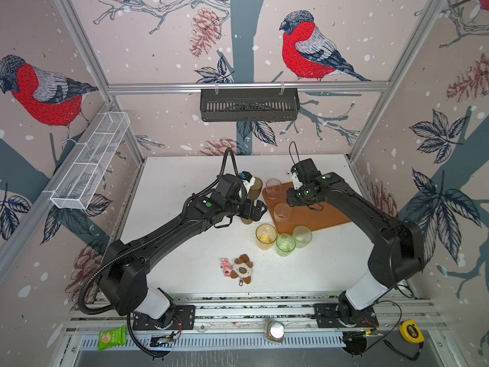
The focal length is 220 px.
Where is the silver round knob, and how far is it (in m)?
(275, 330), 0.629 m
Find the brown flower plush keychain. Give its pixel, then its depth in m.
(242, 268), 0.820 m
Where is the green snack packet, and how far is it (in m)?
(110, 339), 0.692 m
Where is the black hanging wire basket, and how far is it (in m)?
(281, 104), 0.954 m
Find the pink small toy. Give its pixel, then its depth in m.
(226, 268), 0.818 m
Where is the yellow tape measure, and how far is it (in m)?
(409, 330), 0.698 m
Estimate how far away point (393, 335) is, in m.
0.703
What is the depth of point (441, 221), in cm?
71.6
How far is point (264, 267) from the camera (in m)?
0.854
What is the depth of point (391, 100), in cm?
96.3
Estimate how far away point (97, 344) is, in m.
0.703
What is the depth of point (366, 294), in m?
0.573
